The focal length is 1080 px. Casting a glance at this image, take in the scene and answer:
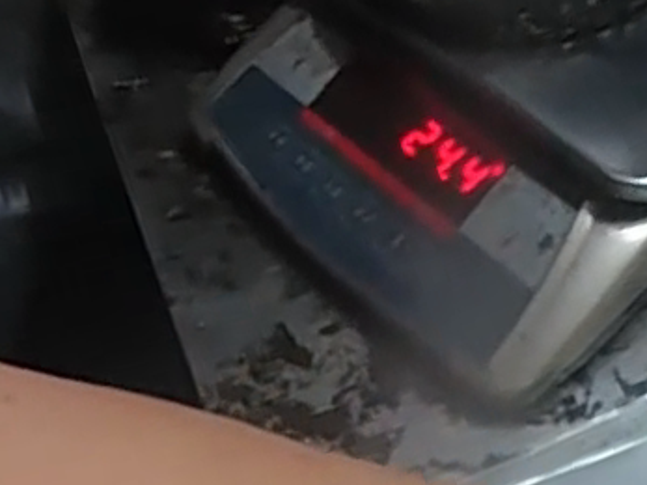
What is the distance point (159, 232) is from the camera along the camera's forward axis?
2.153 ft

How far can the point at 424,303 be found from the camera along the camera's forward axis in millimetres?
557

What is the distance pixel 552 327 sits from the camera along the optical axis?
515 millimetres

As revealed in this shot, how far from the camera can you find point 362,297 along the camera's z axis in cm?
57.8

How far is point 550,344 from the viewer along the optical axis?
517 mm

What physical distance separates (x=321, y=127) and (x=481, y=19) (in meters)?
0.110

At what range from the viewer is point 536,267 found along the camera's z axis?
0.528 metres

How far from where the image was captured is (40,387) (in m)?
0.221

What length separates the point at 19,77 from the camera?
3.036ft

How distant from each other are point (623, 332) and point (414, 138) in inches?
6.02

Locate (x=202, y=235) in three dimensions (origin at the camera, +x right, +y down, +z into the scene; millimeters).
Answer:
(-67, -5, 648)

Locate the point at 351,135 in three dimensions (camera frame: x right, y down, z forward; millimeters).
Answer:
(16, -60, 611)

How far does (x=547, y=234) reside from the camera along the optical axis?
531 millimetres

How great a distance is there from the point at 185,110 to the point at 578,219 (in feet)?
1.011

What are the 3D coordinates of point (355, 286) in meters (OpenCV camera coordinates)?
(0.018, 0.023, 0.582)
